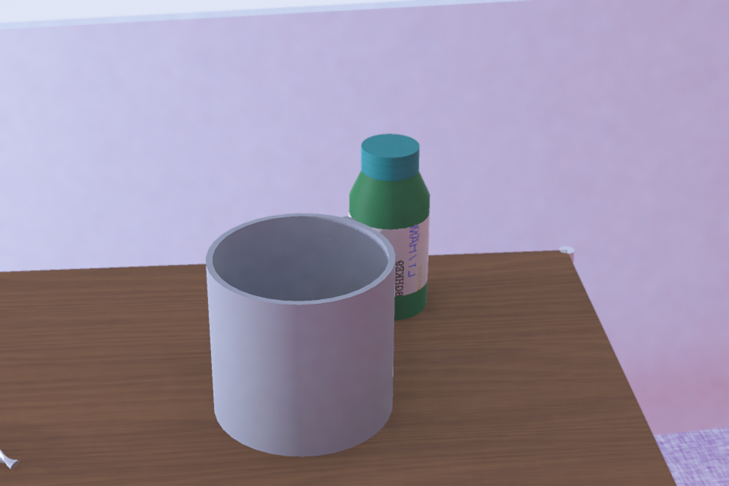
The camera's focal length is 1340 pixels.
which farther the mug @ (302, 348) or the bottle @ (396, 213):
bottle
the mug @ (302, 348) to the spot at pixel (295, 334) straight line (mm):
8
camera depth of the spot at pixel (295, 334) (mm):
578
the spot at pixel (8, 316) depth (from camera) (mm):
715
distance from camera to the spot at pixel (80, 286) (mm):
743
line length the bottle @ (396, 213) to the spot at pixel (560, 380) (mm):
117
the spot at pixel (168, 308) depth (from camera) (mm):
723
